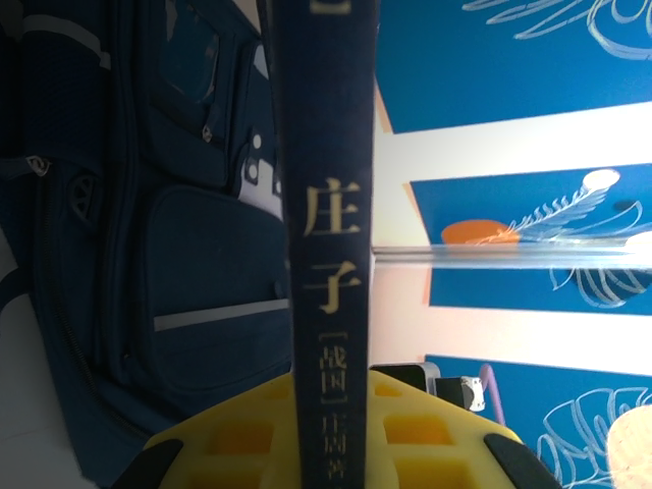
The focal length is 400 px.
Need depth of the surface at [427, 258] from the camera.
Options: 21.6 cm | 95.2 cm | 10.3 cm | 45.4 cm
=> 95.2 cm
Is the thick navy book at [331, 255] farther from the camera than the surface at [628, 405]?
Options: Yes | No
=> No
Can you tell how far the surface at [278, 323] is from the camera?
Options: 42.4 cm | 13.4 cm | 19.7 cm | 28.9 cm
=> 42.4 cm
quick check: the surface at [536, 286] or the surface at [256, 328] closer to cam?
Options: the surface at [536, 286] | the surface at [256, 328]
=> the surface at [256, 328]
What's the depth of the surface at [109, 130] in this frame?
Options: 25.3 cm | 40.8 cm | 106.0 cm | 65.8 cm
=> 25.3 cm
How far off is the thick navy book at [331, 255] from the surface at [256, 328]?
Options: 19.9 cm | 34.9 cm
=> 34.9 cm
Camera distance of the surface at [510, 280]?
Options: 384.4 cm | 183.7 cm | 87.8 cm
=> 87.8 cm
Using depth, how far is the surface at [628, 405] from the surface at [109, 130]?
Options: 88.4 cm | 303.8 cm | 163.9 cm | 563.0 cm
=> 88.4 cm
